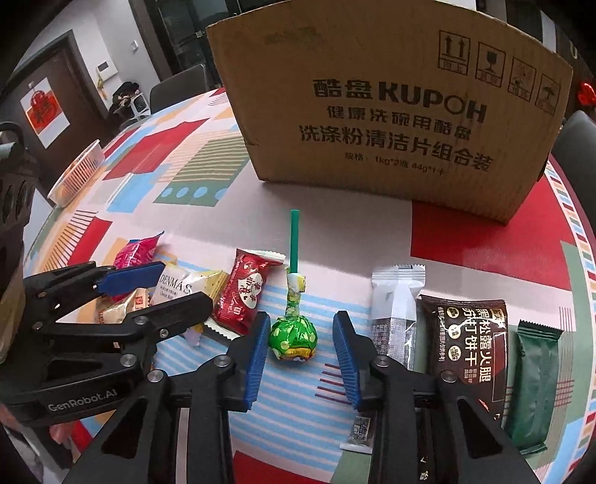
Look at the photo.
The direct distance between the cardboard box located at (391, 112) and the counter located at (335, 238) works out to 9.2 cm.
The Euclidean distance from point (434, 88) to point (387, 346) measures 13.8 cm.
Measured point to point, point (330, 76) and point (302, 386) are 17.3 cm apart.
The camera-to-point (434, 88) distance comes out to 8.2 cm.
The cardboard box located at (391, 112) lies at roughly 10.6 cm from the camera.
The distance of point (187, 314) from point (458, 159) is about 18.6 cm.
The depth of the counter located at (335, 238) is 15.8 cm.
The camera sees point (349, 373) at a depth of 7.9 cm.
